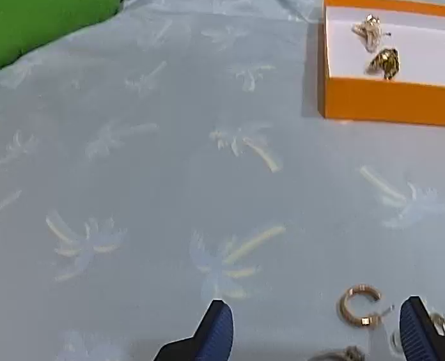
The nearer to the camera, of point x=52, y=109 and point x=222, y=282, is point x=222, y=282.
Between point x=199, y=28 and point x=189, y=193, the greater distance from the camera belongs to point x=199, y=28.
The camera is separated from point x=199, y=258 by 6.9in.
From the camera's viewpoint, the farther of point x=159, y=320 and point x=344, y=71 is point x=344, y=71.
